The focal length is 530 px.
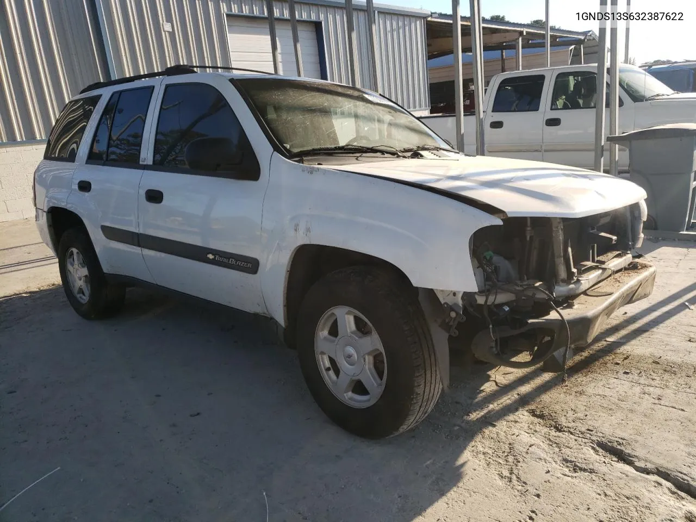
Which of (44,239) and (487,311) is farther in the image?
(44,239)

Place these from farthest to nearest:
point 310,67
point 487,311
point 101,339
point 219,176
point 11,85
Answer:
point 310,67, point 11,85, point 101,339, point 219,176, point 487,311

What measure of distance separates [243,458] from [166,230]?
1.64m

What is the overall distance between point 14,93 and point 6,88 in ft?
0.56

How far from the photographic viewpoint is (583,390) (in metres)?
3.04

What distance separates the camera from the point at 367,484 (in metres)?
2.38

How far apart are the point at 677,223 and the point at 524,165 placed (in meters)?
3.71

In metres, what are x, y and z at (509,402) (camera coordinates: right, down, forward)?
(0.91, 0.80, 2.98)

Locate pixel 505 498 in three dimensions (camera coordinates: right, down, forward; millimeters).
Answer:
(666, 1006, 2232)

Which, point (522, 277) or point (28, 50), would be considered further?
point (28, 50)

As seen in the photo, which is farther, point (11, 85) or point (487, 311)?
point (11, 85)

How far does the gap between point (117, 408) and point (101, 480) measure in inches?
28.3

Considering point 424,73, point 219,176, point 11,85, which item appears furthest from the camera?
point 424,73

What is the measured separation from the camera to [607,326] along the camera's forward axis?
387 centimetres

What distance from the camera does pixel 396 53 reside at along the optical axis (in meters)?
16.2

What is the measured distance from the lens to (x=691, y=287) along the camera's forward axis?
4.50 m

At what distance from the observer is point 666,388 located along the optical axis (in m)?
2.97

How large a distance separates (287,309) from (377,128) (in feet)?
4.99

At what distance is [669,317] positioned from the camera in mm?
3938

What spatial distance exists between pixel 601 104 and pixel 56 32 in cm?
999

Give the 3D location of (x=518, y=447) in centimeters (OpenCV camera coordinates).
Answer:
(83, 91, 256)

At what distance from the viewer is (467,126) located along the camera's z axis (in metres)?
9.13

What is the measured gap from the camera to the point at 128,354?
13.1 feet
